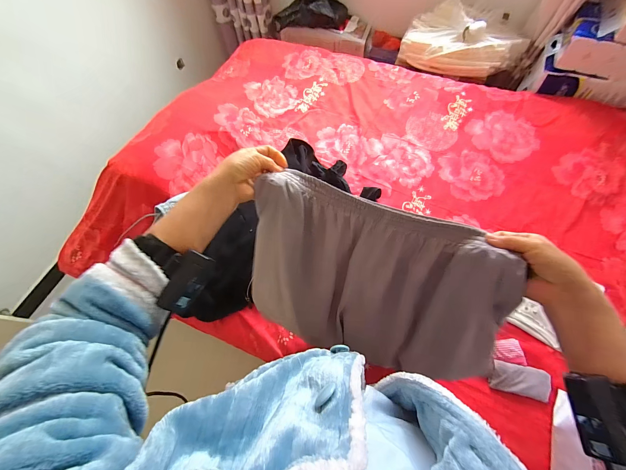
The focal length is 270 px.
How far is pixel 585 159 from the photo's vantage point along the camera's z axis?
1108mm

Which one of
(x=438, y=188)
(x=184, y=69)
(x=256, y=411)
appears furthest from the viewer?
(x=184, y=69)

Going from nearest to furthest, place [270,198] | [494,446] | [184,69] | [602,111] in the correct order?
[494,446]
[270,198]
[602,111]
[184,69]

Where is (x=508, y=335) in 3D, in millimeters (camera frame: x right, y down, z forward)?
(640, 329, 892)

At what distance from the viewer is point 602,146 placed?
1144 mm

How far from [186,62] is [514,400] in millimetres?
2758

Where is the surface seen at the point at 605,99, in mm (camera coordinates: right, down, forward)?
(1397, -647, 1301)

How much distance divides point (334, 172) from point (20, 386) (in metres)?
1.017

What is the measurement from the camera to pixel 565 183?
3.517 feet

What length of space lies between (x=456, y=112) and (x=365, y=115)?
1.415ft

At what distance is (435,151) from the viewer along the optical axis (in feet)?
3.948

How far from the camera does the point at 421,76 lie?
1.421 m

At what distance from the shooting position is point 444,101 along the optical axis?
1.341 metres

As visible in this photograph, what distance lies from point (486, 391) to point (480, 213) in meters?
0.606

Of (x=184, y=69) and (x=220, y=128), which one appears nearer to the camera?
(x=220, y=128)

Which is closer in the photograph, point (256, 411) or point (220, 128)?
point (256, 411)

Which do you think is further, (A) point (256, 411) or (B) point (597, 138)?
(B) point (597, 138)

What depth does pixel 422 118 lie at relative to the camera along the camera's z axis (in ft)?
4.191

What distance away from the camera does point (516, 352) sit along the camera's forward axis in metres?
0.821

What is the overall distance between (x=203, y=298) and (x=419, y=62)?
1653 millimetres

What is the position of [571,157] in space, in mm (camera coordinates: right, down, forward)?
(1065, -321, 1123)

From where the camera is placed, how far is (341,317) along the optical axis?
1.689 ft

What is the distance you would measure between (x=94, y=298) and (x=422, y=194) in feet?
3.590
